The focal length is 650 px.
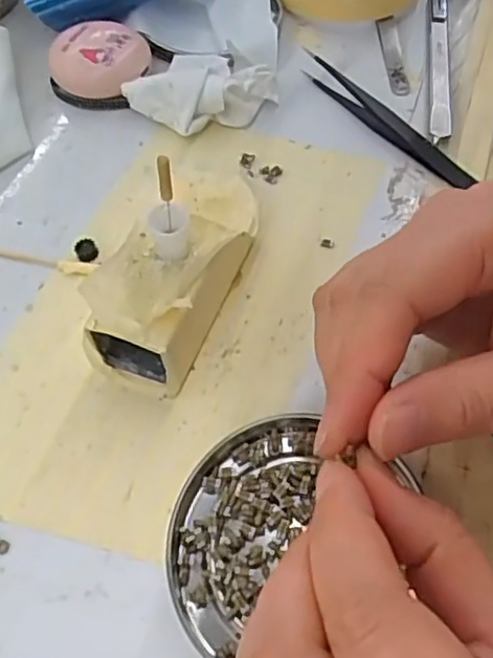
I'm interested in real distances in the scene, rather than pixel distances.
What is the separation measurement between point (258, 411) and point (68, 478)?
6.6 cm

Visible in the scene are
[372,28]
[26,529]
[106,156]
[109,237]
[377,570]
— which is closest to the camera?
[377,570]

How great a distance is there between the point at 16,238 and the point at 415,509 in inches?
8.00

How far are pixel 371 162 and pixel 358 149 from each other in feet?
0.04

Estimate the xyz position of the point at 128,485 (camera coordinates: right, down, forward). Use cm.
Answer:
(-3.8, 5.1, 22.6)

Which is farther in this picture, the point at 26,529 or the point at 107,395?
the point at 107,395

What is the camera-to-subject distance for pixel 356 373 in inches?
6.36

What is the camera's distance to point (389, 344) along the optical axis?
0.16 metres

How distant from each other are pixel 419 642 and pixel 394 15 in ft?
1.08

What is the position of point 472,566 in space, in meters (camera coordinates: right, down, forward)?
(0.053, 0.055, 0.153)

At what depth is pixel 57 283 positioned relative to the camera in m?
0.27

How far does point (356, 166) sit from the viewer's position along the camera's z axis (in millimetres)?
297

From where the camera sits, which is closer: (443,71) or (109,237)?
(109,237)

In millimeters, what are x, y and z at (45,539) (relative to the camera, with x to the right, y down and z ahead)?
(-62, 65, 218)

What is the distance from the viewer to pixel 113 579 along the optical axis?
0.21m

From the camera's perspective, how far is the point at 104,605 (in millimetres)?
208

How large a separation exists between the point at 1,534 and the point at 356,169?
0.20m

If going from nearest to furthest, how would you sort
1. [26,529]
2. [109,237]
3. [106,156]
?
1. [26,529]
2. [109,237]
3. [106,156]

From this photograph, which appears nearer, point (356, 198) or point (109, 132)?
point (356, 198)

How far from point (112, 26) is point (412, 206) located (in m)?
0.18

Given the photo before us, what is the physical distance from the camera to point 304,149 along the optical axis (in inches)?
11.93

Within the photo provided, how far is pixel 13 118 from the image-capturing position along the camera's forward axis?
0.31 metres

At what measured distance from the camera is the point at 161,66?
345 mm
